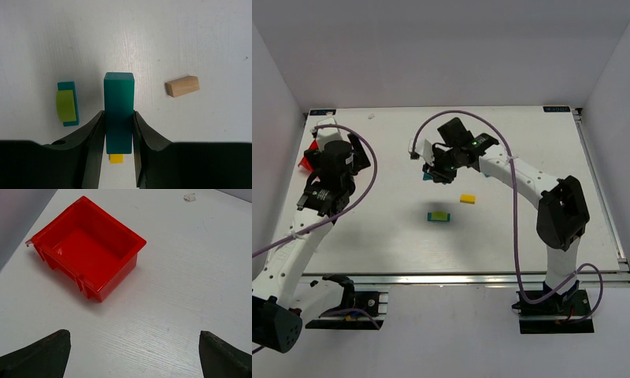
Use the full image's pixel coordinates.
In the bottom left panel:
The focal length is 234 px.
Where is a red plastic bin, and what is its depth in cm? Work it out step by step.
Location: (90, 248)
Edge pixels: (54, 218), (125, 276)
Span in pixels = √((125 − 54)² + (276 − 218)²) = 92 px
Physical span ≈ 16.5 cm
Distance = focal length × physical span ÷ span in pixels = 234 × 16.5 ÷ 92 = 42.0 cm
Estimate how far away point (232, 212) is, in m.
0.512
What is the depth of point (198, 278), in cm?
45.2
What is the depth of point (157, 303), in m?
0.428
